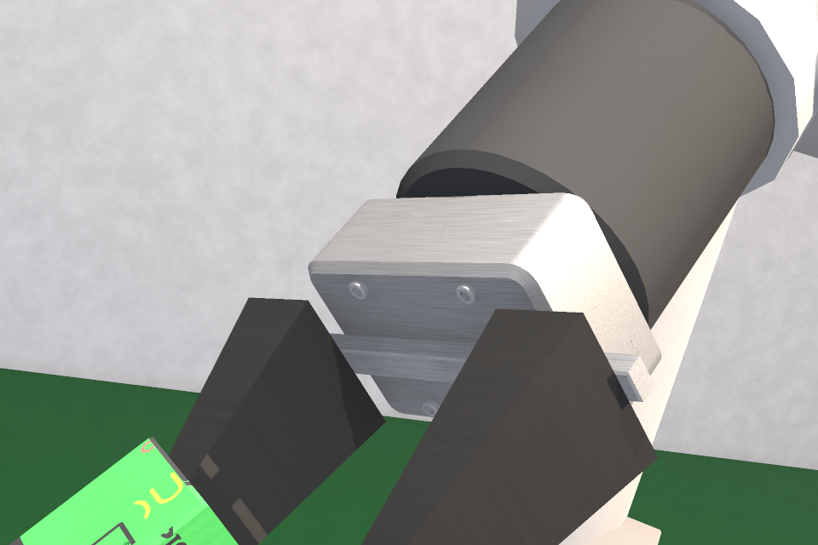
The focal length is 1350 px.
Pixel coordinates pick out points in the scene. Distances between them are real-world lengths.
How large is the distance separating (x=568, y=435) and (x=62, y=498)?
8.822ft

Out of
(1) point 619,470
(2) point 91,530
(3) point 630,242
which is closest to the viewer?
(2) point 91,530

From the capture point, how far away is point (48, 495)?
9.207 feet

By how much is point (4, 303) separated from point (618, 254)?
123.84 inches

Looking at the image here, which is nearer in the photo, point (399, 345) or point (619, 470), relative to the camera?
point (619, 470)

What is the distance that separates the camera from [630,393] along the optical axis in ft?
0.890

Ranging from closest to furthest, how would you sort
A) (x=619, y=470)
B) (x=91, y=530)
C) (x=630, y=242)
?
(x=91, y=530) < (x=619, y=470) < (x=630, y=242)

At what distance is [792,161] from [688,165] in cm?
356.0

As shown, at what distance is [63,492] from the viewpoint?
283.2cm

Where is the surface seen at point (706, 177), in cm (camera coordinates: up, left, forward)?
(2.3, -7.1, 32.3)

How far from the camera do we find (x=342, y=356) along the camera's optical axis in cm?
32.7

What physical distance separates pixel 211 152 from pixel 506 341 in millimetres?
3066

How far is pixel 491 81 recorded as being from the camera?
337 mm

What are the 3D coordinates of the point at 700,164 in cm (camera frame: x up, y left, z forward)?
(2.6, -6.9, 32.1)

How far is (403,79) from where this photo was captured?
3343mm

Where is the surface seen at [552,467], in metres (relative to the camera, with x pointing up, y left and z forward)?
(-0.038, -0.028, 0.263)

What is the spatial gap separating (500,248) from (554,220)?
0.013 meters

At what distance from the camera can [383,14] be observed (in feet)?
10.734

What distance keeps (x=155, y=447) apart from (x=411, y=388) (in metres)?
0.095

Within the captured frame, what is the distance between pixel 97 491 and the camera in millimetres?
246

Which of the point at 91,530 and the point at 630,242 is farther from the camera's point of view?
the point at 630,242

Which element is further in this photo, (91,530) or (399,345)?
(399,345)

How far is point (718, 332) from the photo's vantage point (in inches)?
151.86
